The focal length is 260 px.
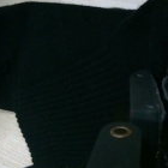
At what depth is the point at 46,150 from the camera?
187mm

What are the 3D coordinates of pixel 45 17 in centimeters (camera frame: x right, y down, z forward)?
(-2.8, -4.9, 19.9)

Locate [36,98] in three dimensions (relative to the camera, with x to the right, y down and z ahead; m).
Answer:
(-0.032, 0.010, 0.194)

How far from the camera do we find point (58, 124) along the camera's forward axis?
0.182 metres

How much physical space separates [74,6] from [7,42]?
0.061 m

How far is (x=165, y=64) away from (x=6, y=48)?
0.138m

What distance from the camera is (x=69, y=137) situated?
0.584 feet

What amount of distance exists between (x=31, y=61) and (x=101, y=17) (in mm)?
62

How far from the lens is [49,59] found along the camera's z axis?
0.194m

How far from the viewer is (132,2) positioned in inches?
7.35

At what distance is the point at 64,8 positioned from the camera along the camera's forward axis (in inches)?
7.58

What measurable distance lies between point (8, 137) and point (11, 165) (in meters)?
0.020

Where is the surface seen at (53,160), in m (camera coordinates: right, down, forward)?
(-0.019, 0.051, 0.184)

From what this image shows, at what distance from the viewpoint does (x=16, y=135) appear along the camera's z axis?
0.208 m

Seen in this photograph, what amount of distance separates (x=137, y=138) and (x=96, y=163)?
1.4cm

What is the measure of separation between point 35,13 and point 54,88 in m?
0.060

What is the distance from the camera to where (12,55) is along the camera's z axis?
213 millimetres

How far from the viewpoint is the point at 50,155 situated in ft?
0.607
